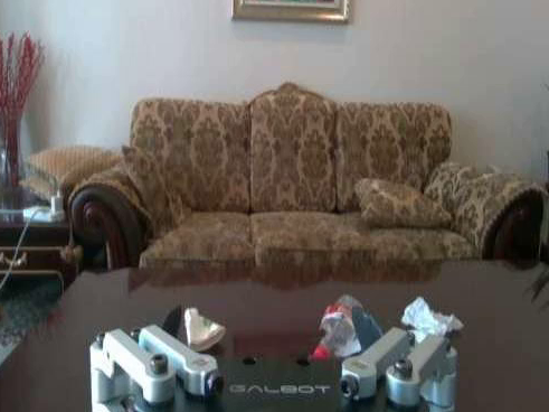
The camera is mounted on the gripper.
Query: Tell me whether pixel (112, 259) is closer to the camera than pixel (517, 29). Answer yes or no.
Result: Yes
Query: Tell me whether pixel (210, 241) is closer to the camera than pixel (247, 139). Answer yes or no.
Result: Yes
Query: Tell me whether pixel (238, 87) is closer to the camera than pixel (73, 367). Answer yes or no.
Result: No
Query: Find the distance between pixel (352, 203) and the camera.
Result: About 2.32 m
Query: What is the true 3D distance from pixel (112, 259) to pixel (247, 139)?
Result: About 1.00 m
